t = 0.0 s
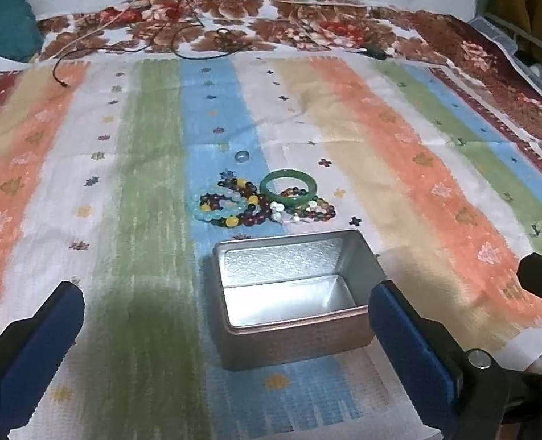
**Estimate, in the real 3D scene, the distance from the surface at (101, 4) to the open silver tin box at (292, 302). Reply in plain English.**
Estimated: 110.6 cm.

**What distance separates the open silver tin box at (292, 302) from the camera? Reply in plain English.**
Around 34.0 cm.

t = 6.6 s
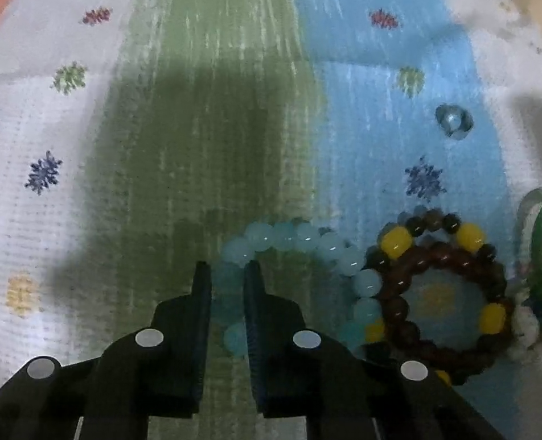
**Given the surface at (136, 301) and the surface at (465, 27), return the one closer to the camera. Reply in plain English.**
The surface at (136, 301) is closer.

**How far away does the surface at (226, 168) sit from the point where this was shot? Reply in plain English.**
I'd say 15.2 cm.

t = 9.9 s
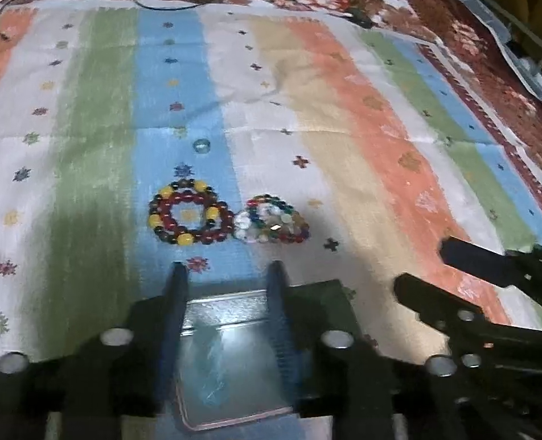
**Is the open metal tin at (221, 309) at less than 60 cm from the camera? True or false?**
true

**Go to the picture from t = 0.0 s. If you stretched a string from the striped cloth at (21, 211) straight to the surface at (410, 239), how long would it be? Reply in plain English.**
~50.4 cm

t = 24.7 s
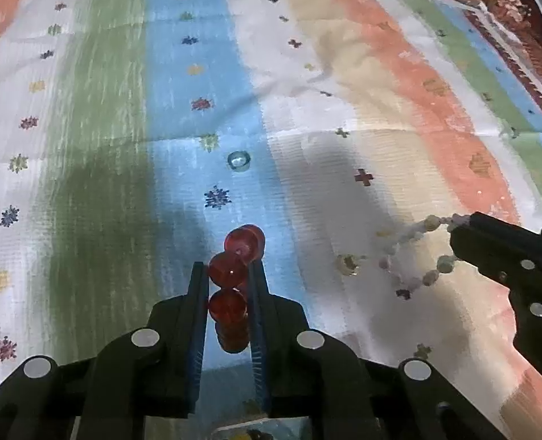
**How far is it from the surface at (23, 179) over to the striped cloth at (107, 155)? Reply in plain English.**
Estimated: 8.5 cm.

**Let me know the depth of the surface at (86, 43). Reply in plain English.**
The camera is 35.7 cm from the surface at (86, 43).

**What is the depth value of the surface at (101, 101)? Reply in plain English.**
The surface at (101, 101) sits about 32.2 cm away.

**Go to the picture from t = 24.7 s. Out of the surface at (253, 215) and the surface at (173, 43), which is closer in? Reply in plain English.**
That would be the surface at (253, 215).

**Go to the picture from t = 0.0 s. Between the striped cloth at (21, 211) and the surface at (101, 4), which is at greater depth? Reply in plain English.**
The surface at (101, 4) is deeper.

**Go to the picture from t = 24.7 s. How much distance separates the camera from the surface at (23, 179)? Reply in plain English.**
Approximately 26.1 cm.

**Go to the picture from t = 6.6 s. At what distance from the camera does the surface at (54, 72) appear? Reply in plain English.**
It's 15.8 cm away.

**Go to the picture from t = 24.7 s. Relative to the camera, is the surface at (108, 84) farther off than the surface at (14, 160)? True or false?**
true

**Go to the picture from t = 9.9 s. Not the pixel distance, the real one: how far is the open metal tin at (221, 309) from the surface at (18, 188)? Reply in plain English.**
My estimate is 25.3 cm.

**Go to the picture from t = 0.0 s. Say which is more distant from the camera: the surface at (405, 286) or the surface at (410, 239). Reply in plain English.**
The farther one is the surface at (410, 239).

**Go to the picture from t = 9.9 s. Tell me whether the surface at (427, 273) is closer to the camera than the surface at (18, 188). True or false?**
false

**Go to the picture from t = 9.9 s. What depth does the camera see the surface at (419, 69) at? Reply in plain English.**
About 73.4 cm.

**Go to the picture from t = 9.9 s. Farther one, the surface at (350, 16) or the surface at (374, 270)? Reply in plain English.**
The surface at (350, 16) is more distant.

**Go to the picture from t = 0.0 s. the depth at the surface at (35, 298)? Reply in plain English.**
It's 29.2 cm away.

